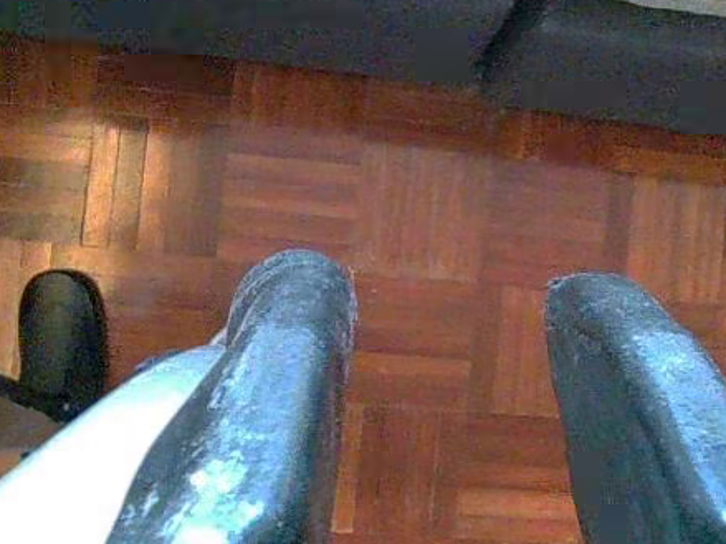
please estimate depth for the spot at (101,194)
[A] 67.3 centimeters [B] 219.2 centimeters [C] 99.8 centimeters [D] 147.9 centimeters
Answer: A
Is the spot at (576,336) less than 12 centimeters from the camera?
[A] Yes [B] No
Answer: A
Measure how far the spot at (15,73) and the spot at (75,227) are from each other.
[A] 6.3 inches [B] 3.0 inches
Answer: A
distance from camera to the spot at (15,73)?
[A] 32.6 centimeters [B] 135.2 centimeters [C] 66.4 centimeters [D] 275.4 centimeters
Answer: C
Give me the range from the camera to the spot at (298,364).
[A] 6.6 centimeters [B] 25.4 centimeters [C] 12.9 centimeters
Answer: A
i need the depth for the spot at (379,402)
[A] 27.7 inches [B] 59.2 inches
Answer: A
